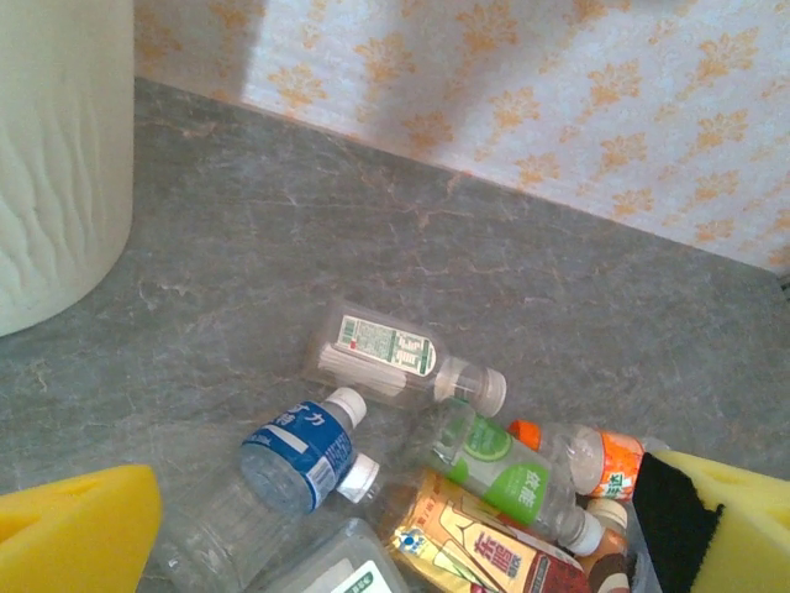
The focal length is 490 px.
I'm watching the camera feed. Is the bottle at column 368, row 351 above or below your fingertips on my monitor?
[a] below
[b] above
[b] above

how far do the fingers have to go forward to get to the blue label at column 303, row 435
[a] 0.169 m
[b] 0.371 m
[a] 0.169 m

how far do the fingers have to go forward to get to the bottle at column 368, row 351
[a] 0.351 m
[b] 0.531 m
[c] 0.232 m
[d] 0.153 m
[c] 0.232 m

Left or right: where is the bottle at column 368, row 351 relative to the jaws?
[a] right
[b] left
[b] left

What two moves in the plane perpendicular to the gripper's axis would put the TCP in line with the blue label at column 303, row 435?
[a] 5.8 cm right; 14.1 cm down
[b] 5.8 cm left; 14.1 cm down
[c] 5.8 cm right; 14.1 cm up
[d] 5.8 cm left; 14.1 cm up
[b] 5.8 cm left; 14.1 cm down

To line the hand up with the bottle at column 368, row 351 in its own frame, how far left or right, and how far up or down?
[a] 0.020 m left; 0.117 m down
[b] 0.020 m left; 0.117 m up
[a] 0.020 m left; 0.117 m down

